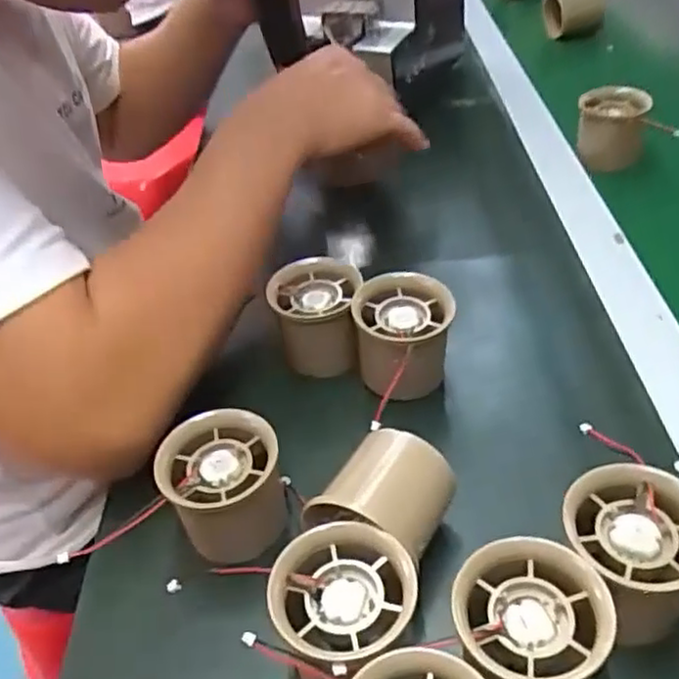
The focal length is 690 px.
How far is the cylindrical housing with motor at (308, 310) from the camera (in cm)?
42.4
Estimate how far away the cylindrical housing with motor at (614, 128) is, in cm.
58.4
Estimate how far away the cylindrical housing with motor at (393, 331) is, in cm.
39.5
